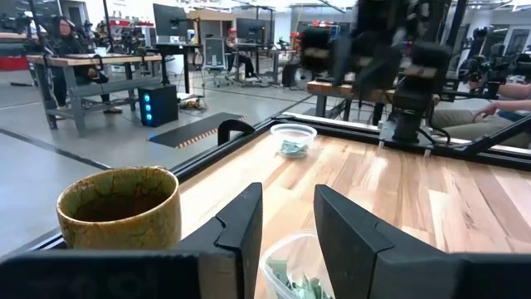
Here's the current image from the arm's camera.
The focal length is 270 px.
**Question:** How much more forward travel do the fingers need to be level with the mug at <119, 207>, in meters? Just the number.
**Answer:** 0.143

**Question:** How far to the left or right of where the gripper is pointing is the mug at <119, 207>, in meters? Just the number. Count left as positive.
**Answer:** 0.164

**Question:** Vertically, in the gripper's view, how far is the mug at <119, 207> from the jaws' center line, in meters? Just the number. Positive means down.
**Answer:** 0.093

